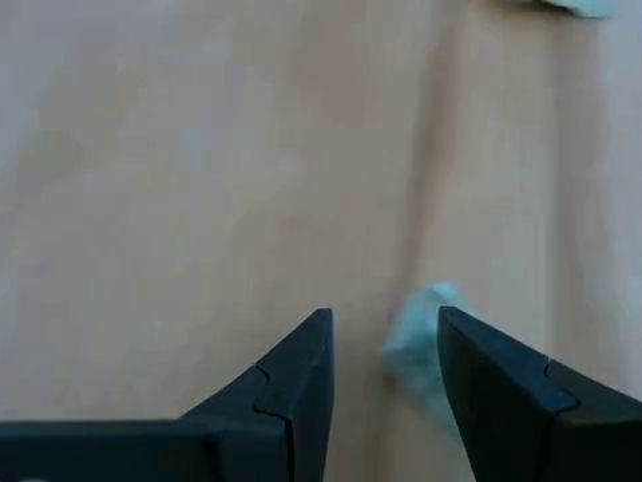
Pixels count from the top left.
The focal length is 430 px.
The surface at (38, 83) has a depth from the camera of 13.4 centimetres.
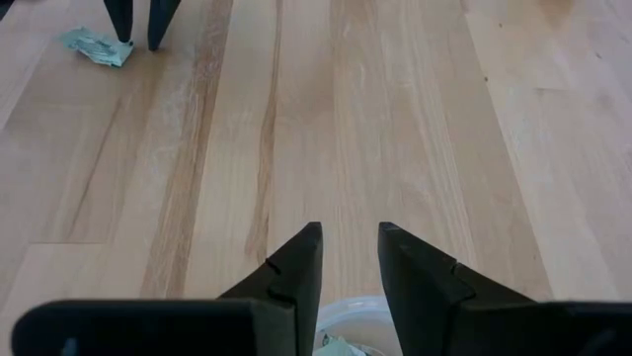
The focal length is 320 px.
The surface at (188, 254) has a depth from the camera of 20.5 centimetres.
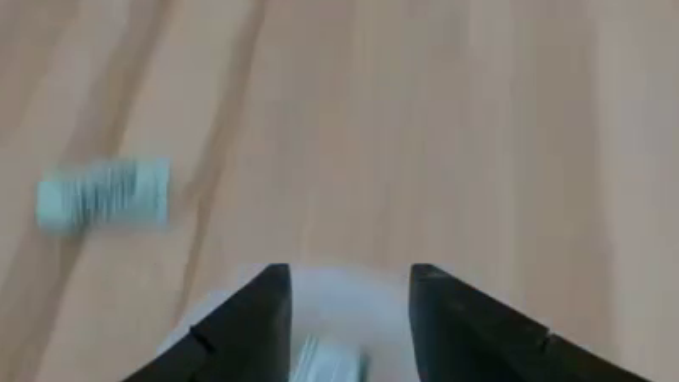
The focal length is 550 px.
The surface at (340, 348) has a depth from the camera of 21.7 centimetres.
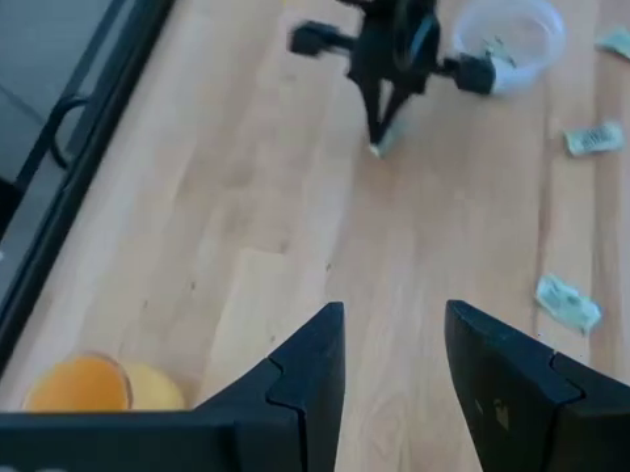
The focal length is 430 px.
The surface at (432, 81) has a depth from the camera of 46.5 centimetres.
